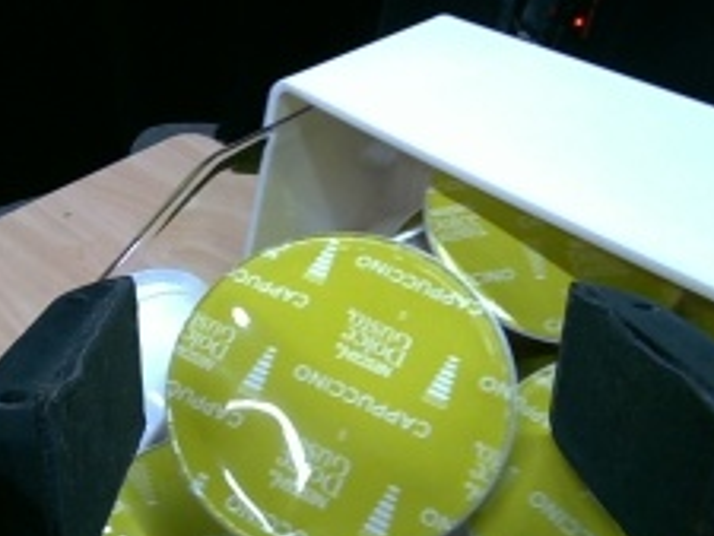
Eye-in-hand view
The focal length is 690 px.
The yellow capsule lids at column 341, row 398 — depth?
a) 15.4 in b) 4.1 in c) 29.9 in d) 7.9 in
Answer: b
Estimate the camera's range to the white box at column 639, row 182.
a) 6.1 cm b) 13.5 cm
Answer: b
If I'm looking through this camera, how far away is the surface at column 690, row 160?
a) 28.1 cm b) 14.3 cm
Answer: b
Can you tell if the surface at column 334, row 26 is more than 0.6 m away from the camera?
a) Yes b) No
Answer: a
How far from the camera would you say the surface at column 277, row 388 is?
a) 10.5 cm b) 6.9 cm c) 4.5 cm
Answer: a
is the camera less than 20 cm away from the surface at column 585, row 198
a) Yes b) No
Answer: a
